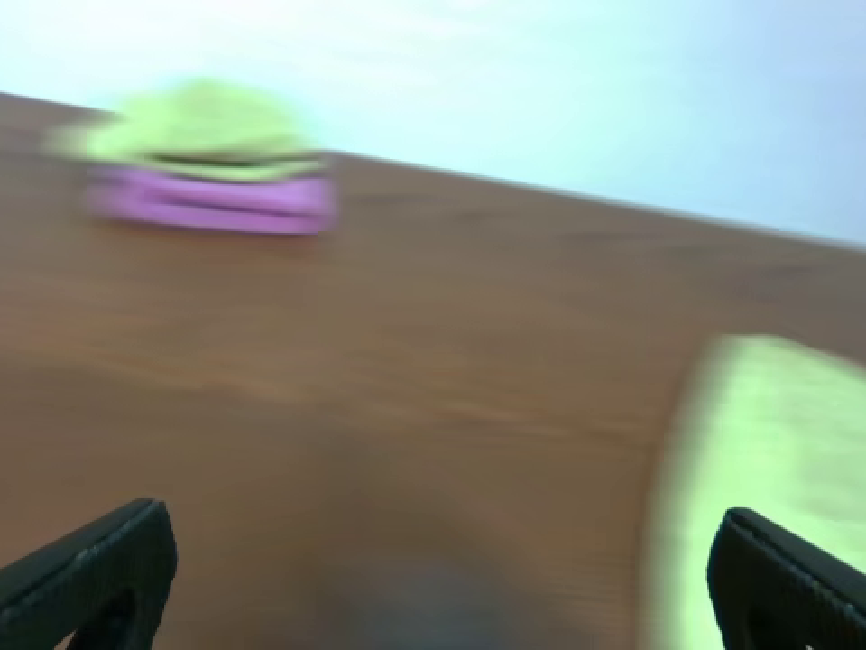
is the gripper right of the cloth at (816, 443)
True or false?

False

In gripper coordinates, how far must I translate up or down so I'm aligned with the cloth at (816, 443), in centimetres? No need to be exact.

Down 15 centimetres

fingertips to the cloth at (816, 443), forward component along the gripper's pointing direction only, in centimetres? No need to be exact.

22 centimetres

